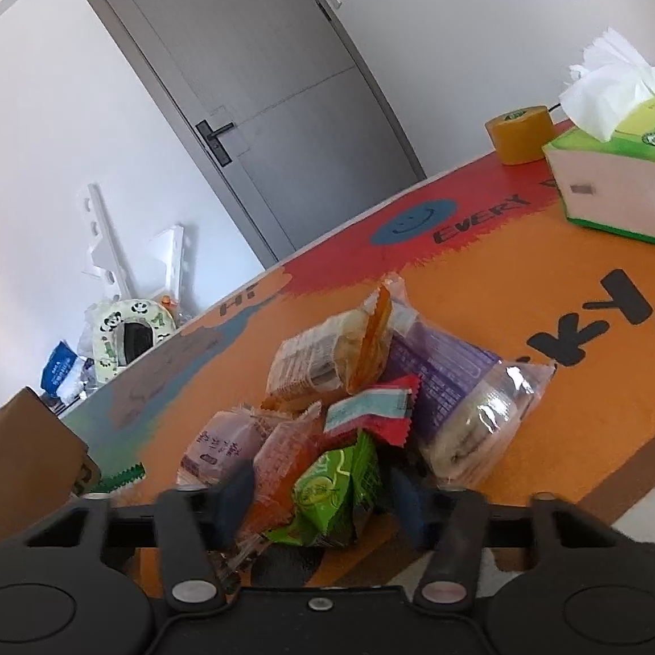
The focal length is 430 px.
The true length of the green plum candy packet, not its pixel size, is 4.8 cm.
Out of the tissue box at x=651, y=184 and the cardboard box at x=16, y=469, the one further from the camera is the cardboard box.
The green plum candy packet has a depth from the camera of 14.1 cm.
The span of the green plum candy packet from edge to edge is 2.9 cm.
